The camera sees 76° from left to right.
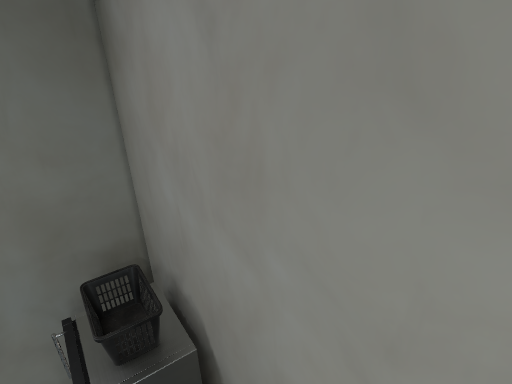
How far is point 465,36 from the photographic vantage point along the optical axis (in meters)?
0.34

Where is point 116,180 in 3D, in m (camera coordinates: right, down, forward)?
(-0.847, -0.070, 1.985)

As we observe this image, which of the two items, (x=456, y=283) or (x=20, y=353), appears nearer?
(x=456, y=283)

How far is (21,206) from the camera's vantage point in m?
1.75

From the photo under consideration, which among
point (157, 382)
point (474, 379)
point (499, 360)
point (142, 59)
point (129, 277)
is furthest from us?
point (129, 277)

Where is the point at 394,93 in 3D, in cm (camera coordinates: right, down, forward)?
(18.2, -12.9, 42.9)

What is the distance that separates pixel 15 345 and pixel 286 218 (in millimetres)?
2155

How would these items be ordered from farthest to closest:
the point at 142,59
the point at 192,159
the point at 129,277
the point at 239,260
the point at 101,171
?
the point at 101,171
the point at 129,277
the point at 142,59
the point at 192,159
the point at 239,260

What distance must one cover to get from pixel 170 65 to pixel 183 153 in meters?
0.29

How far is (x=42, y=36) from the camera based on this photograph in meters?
1.56

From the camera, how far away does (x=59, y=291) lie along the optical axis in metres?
2.02

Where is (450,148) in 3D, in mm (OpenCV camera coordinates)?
(232, -52, 389)

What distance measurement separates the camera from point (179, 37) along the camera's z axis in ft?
3.03

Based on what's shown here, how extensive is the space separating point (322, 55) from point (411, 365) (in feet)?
1.70

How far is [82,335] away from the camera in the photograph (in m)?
1.66

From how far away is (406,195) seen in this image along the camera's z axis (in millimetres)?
456

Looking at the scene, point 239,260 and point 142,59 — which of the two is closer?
point 239,260

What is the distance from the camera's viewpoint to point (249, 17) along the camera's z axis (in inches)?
25.12

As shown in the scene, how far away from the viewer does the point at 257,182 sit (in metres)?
0.78

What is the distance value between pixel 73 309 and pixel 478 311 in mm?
2315

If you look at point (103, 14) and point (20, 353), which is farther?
point (20, 353)

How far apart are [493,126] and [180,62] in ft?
2.75

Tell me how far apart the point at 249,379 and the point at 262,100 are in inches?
40.98
